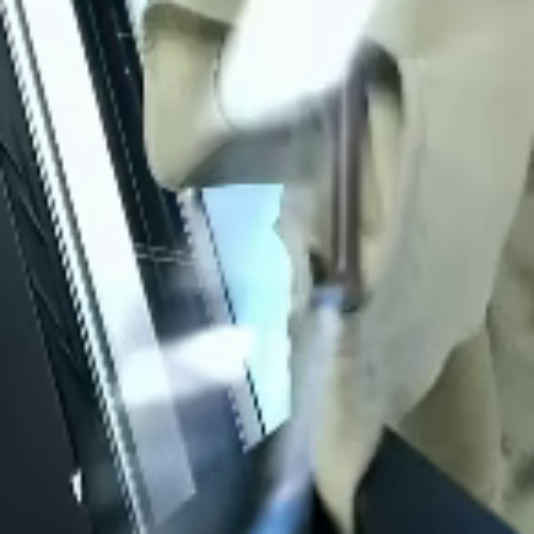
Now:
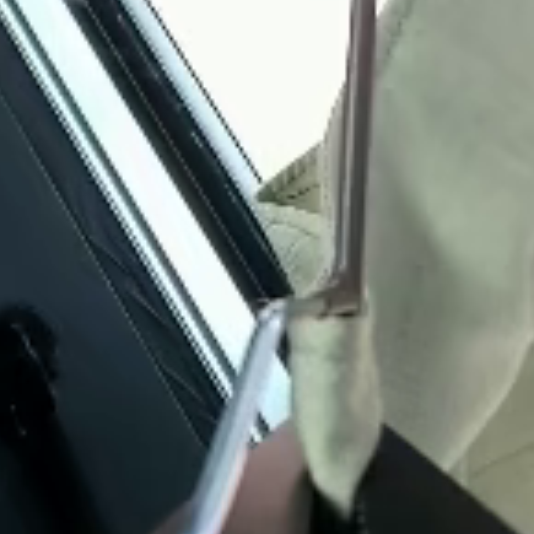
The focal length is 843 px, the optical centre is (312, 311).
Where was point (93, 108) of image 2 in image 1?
[46, 24]
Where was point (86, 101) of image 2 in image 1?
[41, 14]
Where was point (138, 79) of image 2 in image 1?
[100, 13]
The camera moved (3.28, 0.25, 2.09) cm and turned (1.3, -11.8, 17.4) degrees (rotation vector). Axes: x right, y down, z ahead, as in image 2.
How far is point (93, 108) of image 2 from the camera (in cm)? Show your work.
In image 1: (46, 24)
Lens distortion: small
Without the rotation = (46, 24) rotated by (-1.3, 11.8, -17.4) degrees = (161, 121)
Disparity in x = 161 − 93 = 68 px
Pixels from centre = 161 − 312 = -151 px
Depth = (focal length × move right − pixels from centre × move ahead) ÷ disparity = (843 × 3.28 − (-151) × 2.09) ÷ 68 = (2765.04 − (-315.59)) ÷ 68 = 3080.63 ÷ 68 = 45.3 cm
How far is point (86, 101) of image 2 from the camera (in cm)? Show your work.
In image 1: (41, 14)
Lens distortion: small
Without the rotation = (41, 14) rotated by (-1.3, 11.8, -17.4) degrees = (154, 113)
Disparity in x = 154 − 86 = 68 px
Pixels from centre = 154 − 312 = -158 px
Depth = (focal length × move right − pixels from centre × move ahead) ÷ disparity = (843 × 3.28 − (-158) × 2.09) ÷ 68 = (2765.04 − (-330.22)) ÷ 68 = 3095.26 ÷ 68 = 45.5 cm
